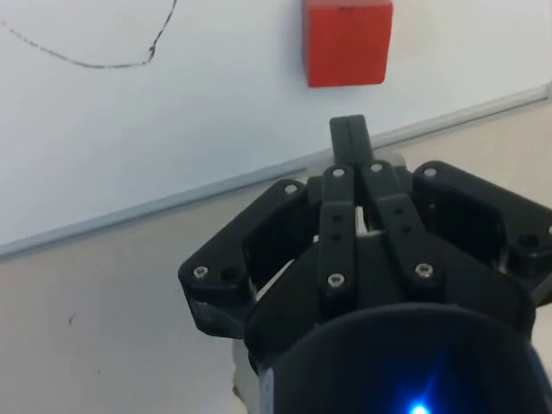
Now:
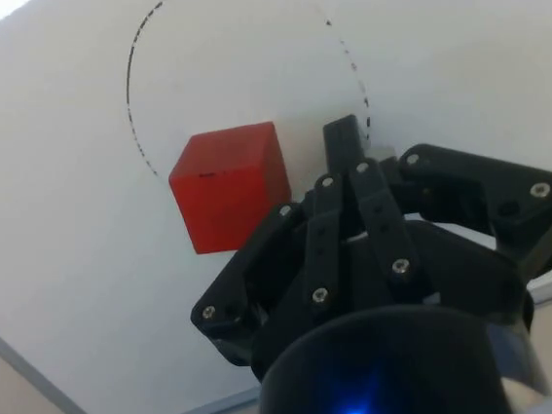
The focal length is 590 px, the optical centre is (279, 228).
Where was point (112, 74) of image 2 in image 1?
out of view
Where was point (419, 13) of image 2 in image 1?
out of view
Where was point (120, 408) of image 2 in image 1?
out of view
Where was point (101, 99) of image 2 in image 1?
out of view
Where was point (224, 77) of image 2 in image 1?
out of view
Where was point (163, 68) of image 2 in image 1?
out of view
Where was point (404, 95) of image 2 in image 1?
out of view
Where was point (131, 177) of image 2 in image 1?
out of view
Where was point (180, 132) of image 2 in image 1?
out of view
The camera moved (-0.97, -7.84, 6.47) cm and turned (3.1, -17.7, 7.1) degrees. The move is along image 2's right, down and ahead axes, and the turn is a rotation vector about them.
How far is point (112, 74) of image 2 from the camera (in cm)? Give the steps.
In image 1: out of view, so can't triangulate
Depth ≈ 31.6 cm
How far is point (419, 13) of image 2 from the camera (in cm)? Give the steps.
In image 1: out of view, so can't triangulate
Depth ≈ 28.1 cm
